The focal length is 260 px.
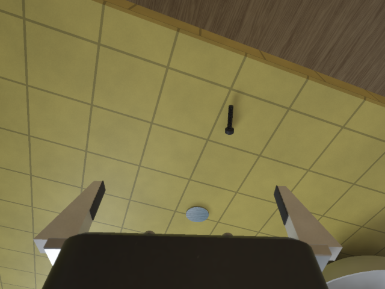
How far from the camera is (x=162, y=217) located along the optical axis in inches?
11.50

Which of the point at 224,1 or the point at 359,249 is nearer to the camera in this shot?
the point at 359,249

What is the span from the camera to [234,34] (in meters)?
1.02

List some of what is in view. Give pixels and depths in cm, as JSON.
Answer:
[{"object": "coin", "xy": [197, 213], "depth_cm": 28.3}, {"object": "bowl", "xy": [353, 268], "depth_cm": 27.7}, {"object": "bolt", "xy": [229, 127], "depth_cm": 21.4}]

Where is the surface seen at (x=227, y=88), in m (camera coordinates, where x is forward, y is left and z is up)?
(0.200, -0.027, 0.043)

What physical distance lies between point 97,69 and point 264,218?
0.741 ft

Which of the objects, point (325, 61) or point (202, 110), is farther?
point (325, 61)

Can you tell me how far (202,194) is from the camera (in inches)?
10.55

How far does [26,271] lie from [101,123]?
0.30 meters

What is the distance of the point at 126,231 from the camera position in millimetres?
309

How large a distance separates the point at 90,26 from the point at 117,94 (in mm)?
51

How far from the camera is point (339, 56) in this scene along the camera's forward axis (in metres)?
1.06

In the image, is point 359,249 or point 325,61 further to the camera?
point 325,61

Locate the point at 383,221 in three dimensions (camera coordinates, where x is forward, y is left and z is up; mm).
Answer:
(283, -209, -85)

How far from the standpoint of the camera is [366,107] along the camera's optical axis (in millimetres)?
205

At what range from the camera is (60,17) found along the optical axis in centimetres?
17.4

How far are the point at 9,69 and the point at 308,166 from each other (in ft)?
0.86

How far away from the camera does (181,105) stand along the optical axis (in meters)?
0.21
